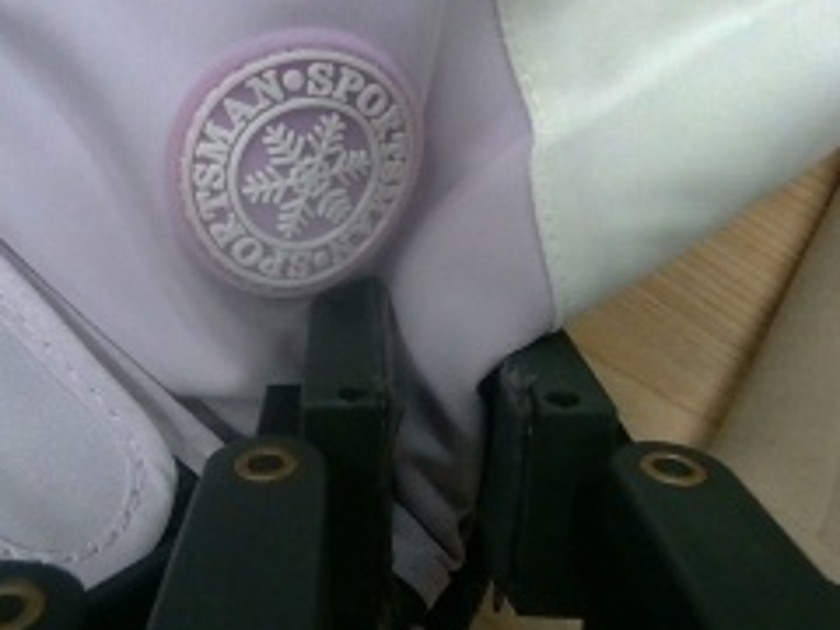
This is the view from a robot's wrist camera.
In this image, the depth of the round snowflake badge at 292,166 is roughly 8.1 cm.
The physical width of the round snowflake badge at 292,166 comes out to 2.7 cm.
